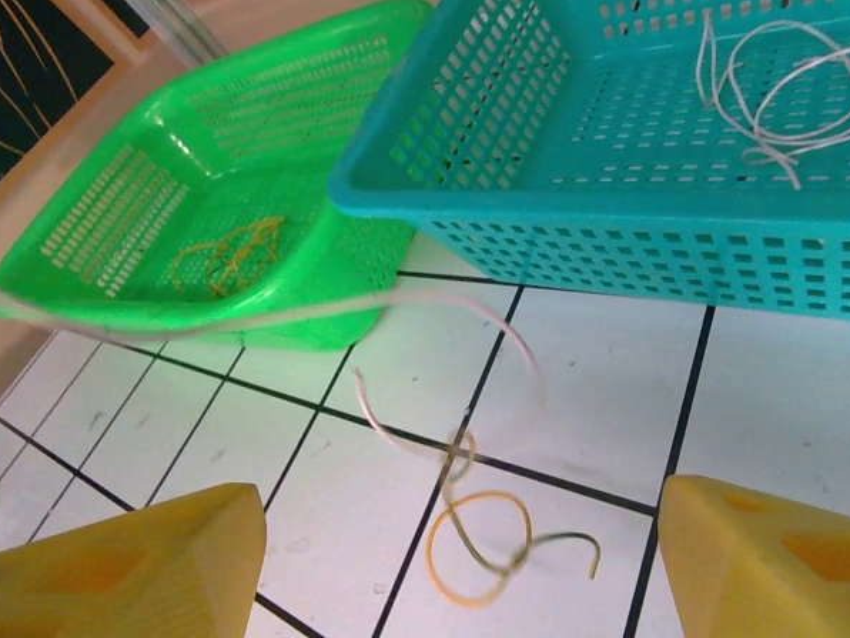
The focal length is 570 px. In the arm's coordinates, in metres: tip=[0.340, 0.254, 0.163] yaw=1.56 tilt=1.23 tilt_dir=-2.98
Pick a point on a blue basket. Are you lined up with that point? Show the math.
Blue basket: at (542, 134)
Spot straight below the gripper: below the image
Error right in the image ≈ 0.006 m
Error up in the image ≈ 0.284 m
Image right, in the arm's axes = (cos(yaw), sin(yaw)) = (cos(1.56), sin(1.56)) = (0.011, 1.000)
Image up, in the arm's axes = (-sin(yaw), cos(yaw)) = (-1.000, 0.011)
Move = error right × image right + error up × image up = 0.006 × (0.011, 1.000) + 0.284 × (-1.000, 0.011) = (-0.284, 0.009) m
New position = tip + move = (0.340, 0.254) + (-0.284, 0.009) = (0.056, 0.263) m
Length of the move = √((-0.284)² + 0.009²) = 0.284 m
Lined up (within 0.02 m)? 0.284 ≥ 0.02, so no
